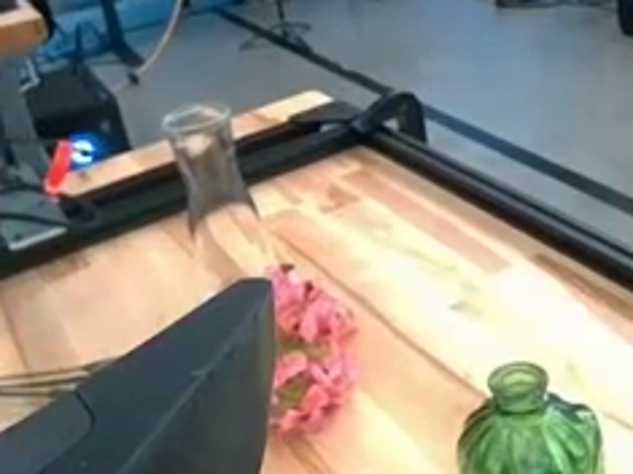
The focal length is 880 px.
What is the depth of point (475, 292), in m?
0.588
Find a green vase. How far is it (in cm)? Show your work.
Location: (531, 434)
Edge pixels: (462, 470), (599, 456)
Size in the image = √((599 − 462)² + (470 − 456)²) = 138 px
Actual size ≈ 6.0 cm
Distance = focal length × actual size / size in the image = 880 × 6.0 / 138 = 38.3 cm
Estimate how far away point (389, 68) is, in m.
3.604
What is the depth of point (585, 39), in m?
3.663
